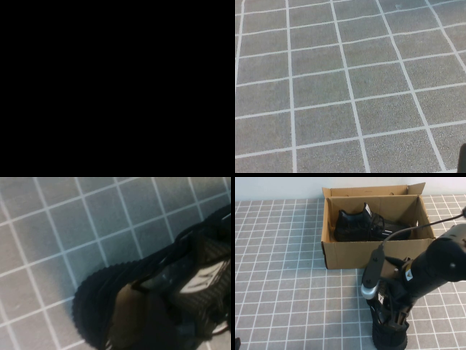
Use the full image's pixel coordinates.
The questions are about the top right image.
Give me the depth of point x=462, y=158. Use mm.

106

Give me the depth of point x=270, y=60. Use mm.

353

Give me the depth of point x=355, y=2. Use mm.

418

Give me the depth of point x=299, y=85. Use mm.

325

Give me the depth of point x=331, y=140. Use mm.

278

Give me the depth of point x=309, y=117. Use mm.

296

